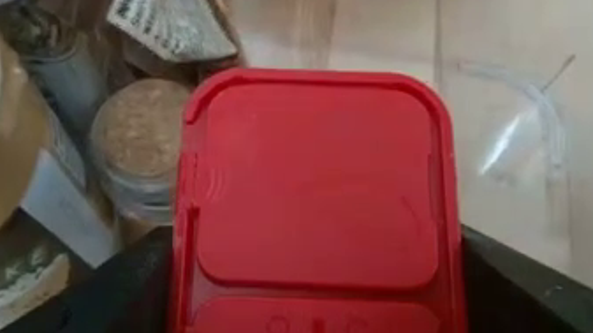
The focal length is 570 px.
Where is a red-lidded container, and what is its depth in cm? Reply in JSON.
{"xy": [319, 261], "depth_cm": 8.9}
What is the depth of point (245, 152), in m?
0.10
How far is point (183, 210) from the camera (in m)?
0.09
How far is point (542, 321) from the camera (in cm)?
7.1
